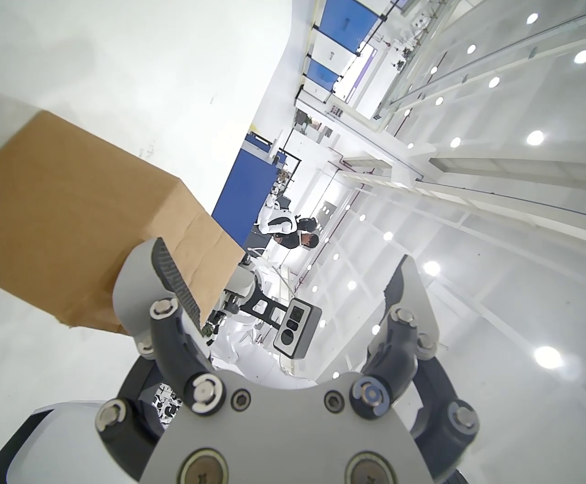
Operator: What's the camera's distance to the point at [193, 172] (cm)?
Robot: 35cm
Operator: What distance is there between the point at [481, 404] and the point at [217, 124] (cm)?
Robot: 900cm
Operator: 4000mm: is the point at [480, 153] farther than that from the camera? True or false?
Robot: true
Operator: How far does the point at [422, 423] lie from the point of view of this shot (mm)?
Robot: 67mm
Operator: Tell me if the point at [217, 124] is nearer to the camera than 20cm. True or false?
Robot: false
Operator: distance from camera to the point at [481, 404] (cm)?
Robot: 573cm
